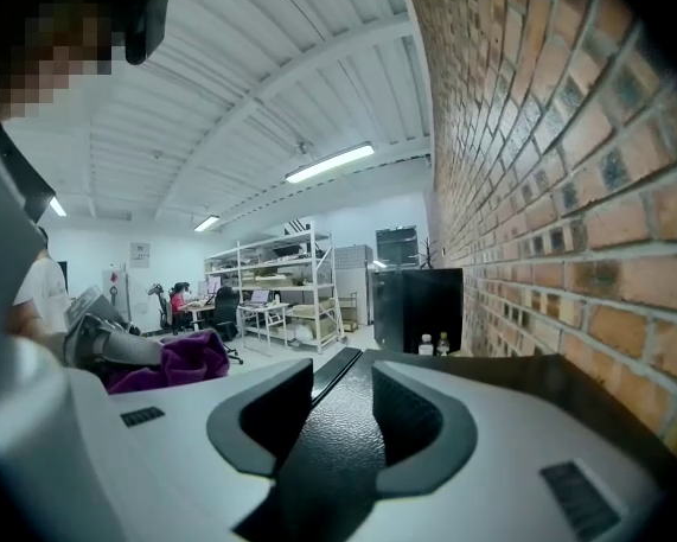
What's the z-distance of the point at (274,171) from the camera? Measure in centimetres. 268.7cm
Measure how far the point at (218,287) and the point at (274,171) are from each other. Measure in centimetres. 269.2cm
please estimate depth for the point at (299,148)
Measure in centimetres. 168.6cm
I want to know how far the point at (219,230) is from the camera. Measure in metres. 4.447m
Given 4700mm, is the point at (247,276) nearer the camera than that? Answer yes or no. yes
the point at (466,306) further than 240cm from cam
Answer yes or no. no
